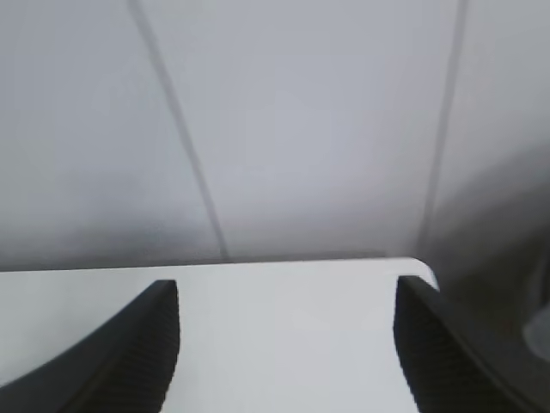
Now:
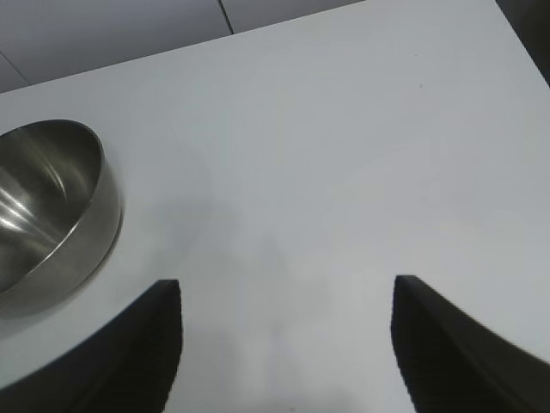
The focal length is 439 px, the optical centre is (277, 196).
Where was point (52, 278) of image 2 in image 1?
out of view
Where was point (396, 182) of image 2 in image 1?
out of view
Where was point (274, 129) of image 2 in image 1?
out of view
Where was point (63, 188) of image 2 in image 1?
out of view
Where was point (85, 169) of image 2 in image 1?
out of view
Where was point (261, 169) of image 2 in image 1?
out of view
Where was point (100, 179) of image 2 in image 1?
out of view
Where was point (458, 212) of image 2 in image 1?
out of view
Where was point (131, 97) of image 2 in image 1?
hidden
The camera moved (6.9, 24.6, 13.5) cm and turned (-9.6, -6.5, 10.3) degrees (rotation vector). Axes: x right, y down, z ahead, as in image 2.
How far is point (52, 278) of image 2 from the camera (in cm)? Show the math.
Same point in image 1: out of view, so can't triangulate
Depth by eye ≈ 29.2 cm
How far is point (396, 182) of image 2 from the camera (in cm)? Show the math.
Same point in image 1: out of view, so can't triangulate
Depth by eye ≈ 32.7 cm
